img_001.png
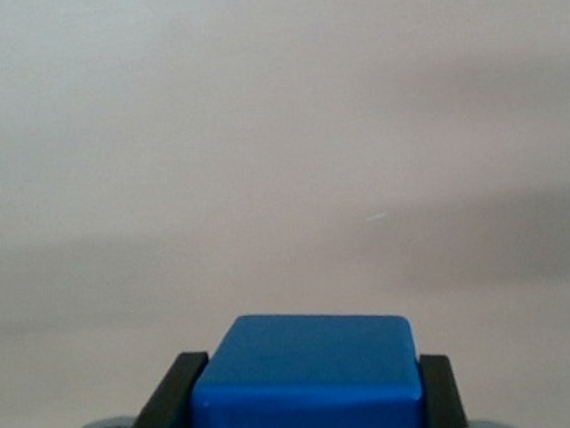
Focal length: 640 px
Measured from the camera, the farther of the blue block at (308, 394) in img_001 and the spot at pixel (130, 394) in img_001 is the spot at pixel (130, 394) in img_001.
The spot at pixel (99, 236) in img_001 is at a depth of 16.1 inches.
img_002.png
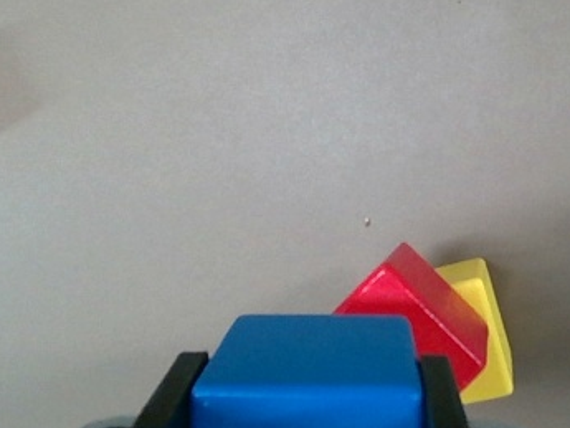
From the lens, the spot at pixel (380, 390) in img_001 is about 5.3 inches away.
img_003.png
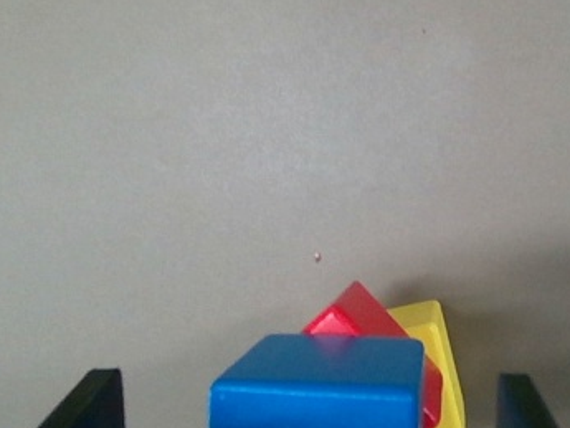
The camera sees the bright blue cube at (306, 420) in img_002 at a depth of 5.4 inches.
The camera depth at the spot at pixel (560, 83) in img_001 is 13.5 inches.
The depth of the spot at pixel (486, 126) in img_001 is 14.1 inches.
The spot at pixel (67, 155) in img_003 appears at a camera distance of 12.7 inches.
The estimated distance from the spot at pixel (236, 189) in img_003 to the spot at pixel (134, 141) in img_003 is 2.2 inches.
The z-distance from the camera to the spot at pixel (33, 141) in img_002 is 14.3 inches.
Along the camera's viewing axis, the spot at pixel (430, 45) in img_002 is 11.6 inches out.
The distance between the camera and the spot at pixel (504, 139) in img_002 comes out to 11.4 inches.
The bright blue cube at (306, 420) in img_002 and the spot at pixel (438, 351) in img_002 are 3.3 inches apart.
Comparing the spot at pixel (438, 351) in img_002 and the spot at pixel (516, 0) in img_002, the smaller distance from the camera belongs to the spot at pixel (438, 351) in img_002.
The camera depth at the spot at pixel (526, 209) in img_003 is 10.8 inches.
